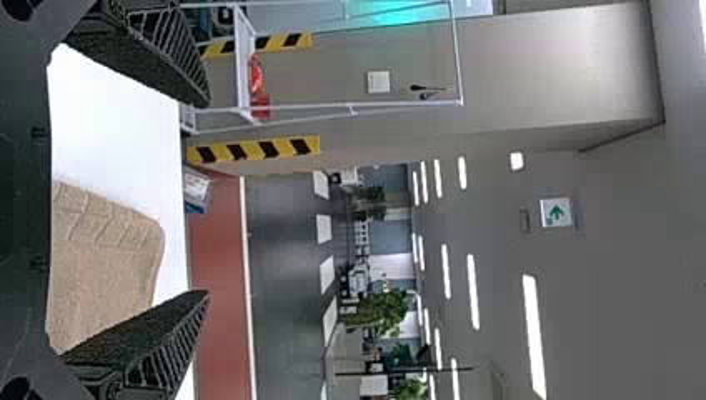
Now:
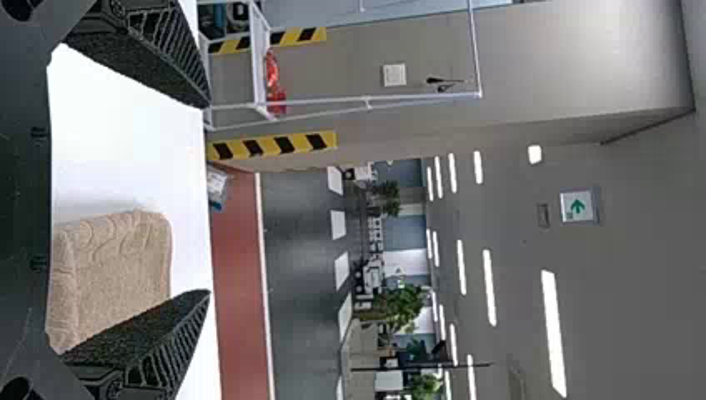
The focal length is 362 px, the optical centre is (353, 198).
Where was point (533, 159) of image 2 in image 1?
[515, 165]
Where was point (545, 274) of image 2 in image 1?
[526, 278]
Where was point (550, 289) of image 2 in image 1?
[531, 293]
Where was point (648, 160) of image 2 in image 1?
[622, 169]
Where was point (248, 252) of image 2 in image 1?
[232, 256]
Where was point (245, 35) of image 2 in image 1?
[230, 39]
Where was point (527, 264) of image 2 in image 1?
[509, 268]
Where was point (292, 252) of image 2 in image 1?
[278, 257]
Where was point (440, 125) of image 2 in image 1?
[423, 132]
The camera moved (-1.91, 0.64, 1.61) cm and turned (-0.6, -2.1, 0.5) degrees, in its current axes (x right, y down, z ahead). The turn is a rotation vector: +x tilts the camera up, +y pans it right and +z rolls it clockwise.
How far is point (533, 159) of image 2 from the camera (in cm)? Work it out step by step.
Same point in image 1: (515, 165)
Lens distortion: small
With the camera's turn undone = (515, 165) rotated by (0.6, 2.1, -0.5) degrees = (531, 159)
Parallax in x = 531 - 533 = -2 px, too small to triangulate
Estimated depth ≈ 383.5 cm
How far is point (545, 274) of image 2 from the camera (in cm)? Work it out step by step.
Same point in image 1: (526, 278)
Lens distortion: small
With the camera's turn undone = (526, 278) rotated by (0.6, 2.1, -0.5) degrees = (543, 274)
Parallax in x = 543 - 545 = -2 px, too small to triangulate
Estimated depth ≈ 379.3 cm
